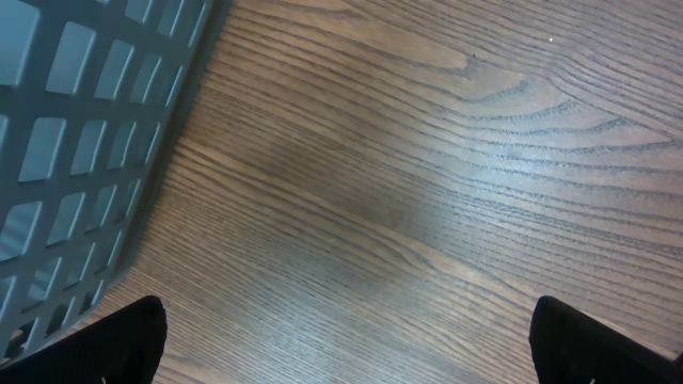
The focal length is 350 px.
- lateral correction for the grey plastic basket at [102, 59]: Left.
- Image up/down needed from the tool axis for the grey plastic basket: Up.
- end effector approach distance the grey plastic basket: 3.2 inches.
